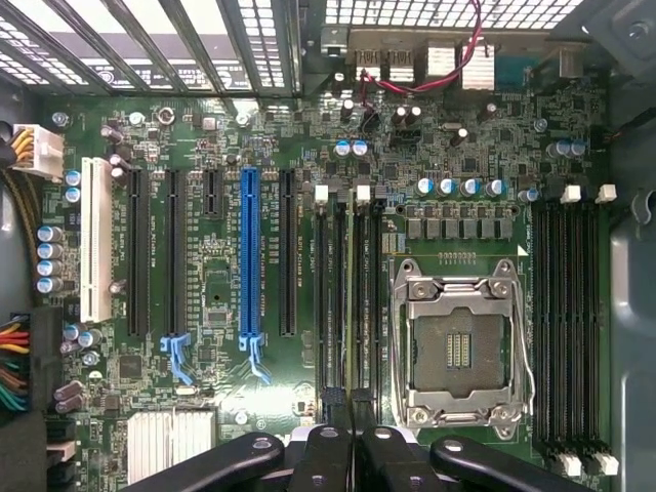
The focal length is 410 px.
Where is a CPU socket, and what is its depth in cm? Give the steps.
Position in the image: (458, 351)
Edges: (461, 425), (463, 276)
Apparent span = √((463 - 461)² + (425 - 276)²) = 149 px
Actual span ≈ 8.3 cm
Depth = focal length · actual span / apparent span = 410 · 8.3 / 149 = 22.8 cm
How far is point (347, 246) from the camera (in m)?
0.22
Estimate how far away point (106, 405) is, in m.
0.22
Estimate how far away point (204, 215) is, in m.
0.23
